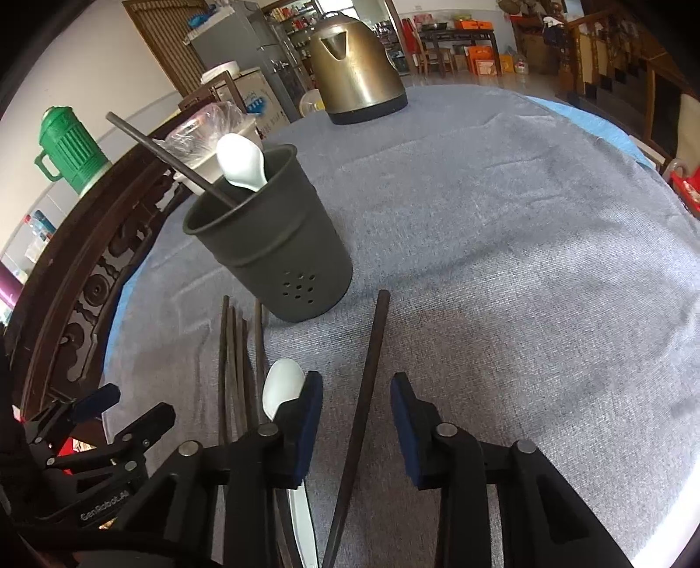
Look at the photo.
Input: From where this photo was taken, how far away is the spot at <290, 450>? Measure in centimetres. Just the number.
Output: 6.9
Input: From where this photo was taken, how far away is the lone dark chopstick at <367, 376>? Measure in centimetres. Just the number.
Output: 15.0
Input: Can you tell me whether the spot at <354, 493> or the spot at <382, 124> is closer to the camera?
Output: spot at <354, 493>
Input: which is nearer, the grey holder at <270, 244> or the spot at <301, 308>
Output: grey holder at <270, 244>
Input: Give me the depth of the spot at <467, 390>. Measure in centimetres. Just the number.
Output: 12.9
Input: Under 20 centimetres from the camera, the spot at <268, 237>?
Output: Yes.
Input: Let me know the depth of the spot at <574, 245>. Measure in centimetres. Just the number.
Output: 14.4
